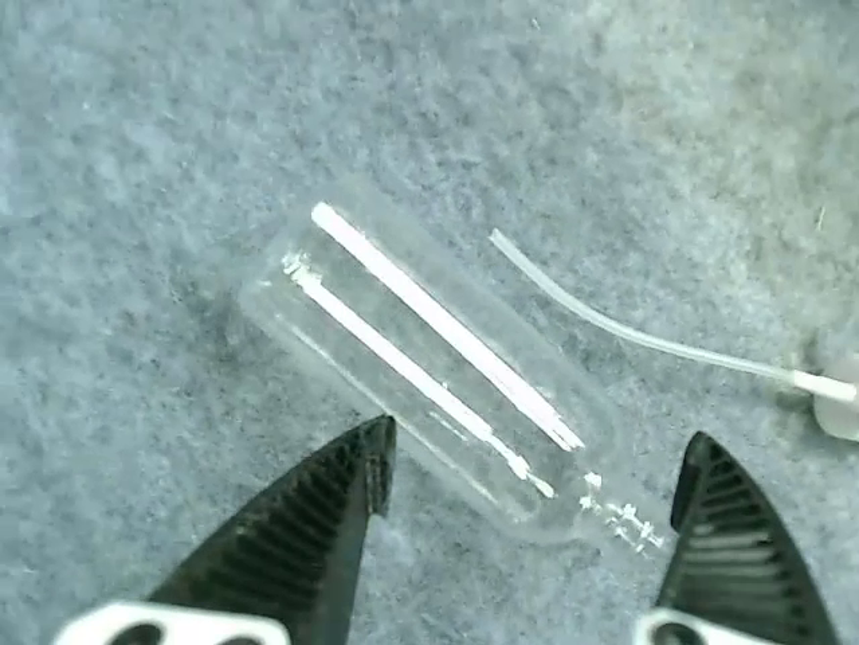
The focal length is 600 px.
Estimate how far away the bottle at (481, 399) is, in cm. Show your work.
Actual span ~ 13.4 cm
Edges: (283, 230), (654, 548)
Span in the image = sqrt((654 - 283)**2 + (548 - 230)**2) = 489 px
Distance from the camera = focal length * actual span / span in the image = 600 * 13.4 / 489 = 16.4 cm
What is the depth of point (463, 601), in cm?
16.5
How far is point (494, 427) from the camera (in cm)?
16.6
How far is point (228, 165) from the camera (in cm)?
16.1
